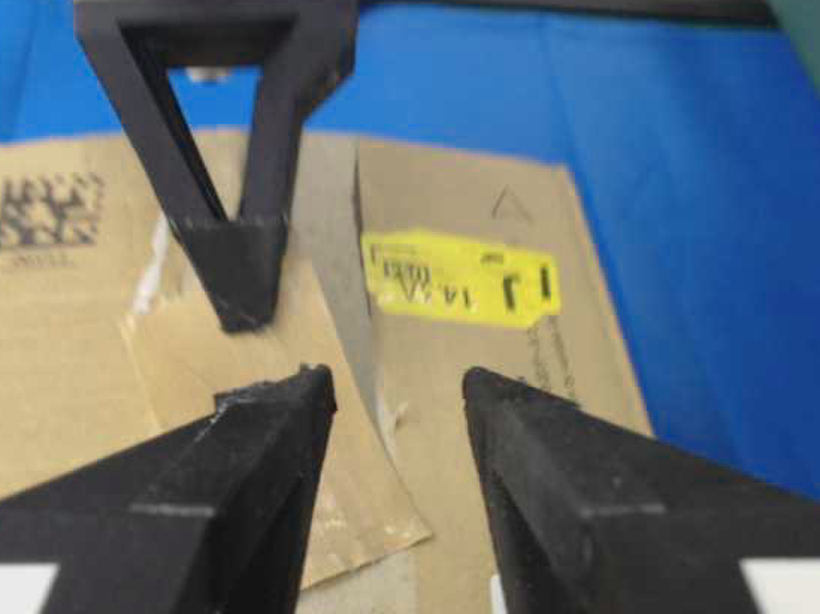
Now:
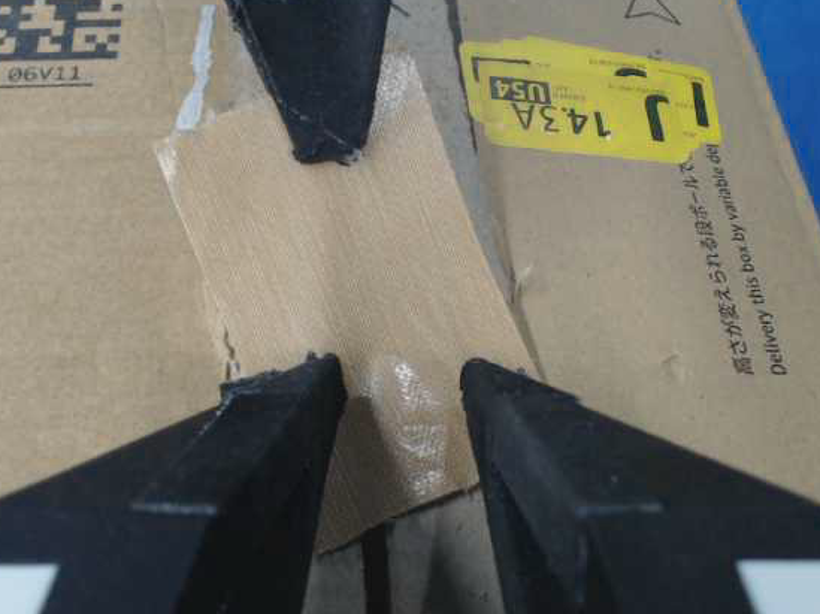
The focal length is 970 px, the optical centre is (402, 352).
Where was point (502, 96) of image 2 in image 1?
[392, 275]
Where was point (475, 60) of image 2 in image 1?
[373, 247]
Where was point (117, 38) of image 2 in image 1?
[96, 229]
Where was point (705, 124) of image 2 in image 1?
[548, 299]
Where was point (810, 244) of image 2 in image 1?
[624, 389]
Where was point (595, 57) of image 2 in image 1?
[466, 246]
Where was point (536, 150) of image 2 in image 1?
[417, 317]
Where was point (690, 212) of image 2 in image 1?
[533, 365]
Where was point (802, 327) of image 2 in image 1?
hidden
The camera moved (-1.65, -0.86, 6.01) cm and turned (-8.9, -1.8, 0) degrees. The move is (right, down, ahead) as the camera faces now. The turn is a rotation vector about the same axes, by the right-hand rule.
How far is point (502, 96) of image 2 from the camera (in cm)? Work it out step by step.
In image 1: (392, 275)
Lens distortion: small
With the camera's turn undone = (392, 275) rotated by (8.9, 1.8, 0) degrees = (423, 120)
Shift in x = 423 - 502 = -79 px
Pixels from centre = 423 - 402 = 21 px
Depth = (focal length * move right - pixels from centre * move ahead) / shift = (970 * (-1.65) - 21 * 6.01) / (-79) = (-1600.5 - 126.21) / (-79) = -1726.71 / (-79) = 21.9 cm
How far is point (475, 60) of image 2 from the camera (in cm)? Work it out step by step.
In image 1: (373, 247)
Lens distortion: small
With the camera's turn undone = (373, 247) rotated by (8.9, 1.8, 0) degrees = (403, 91)
Shift in x = 403 - 475 = -72 px
Pixels from centre = 403 - 402 = 1 px
Depth = (focal length * move right - pixels from centre * move ahead) / shift = (970 * (-1.65) - 1 * 6.01) / (-72) = (-1600.5 - 6.01) / (-72) = -1606.51 / (-72) = 22.3 cm
